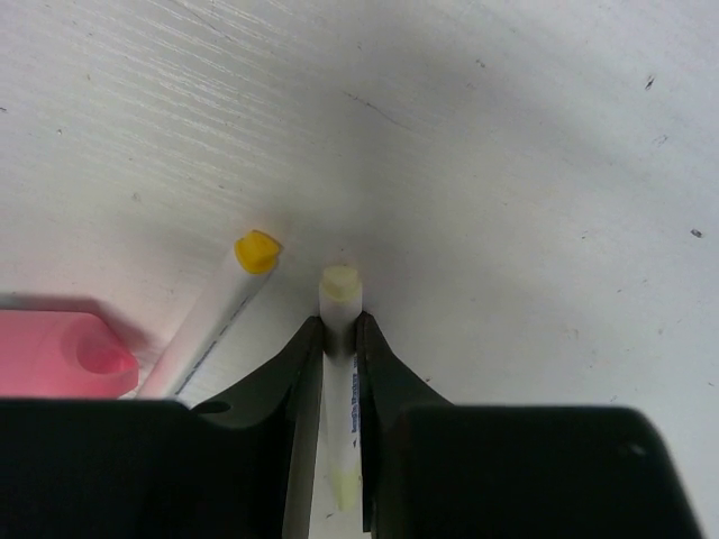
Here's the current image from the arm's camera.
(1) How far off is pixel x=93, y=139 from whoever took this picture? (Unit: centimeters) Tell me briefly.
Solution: In camera coordinates, pixel x=93, y=139 has a depth of 11.2 cm.
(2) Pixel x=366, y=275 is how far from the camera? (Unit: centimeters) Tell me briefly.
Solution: Looking through the camera, pixel x=366, y=275 is about 13.5 cm away.
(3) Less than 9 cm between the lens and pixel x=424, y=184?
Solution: no
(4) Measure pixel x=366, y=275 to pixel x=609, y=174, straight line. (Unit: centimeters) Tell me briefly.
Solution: The distance from pixel x=366, y=275 to pixel x=609, y=174 is 7.3 cm.
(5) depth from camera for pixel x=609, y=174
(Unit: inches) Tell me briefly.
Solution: Looking through the camera, pixel x=609, y=174 is about 4.6 in away.
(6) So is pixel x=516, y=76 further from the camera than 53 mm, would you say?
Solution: yes
